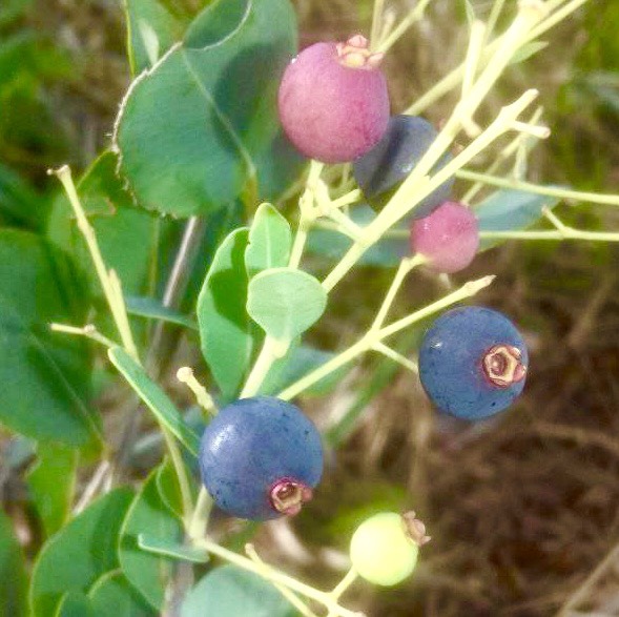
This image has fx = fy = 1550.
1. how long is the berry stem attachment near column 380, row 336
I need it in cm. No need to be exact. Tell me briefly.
Roughly 2 centimetres.
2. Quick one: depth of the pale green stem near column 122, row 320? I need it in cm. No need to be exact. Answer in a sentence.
I'd estimate 12 centimetres.
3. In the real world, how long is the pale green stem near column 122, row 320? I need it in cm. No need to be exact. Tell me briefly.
Probably 3 centimetres.
